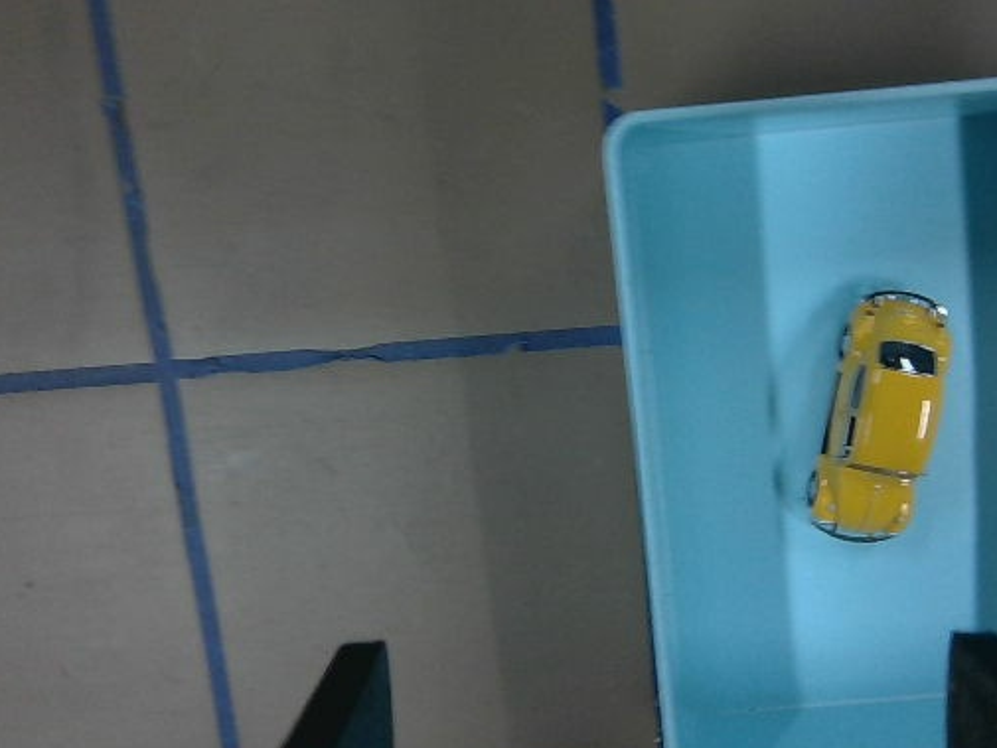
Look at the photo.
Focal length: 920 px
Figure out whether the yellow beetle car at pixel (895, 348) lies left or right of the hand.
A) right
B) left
A
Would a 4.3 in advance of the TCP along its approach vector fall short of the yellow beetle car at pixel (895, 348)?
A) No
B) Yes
B
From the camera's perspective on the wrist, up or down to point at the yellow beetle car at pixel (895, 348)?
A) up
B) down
A
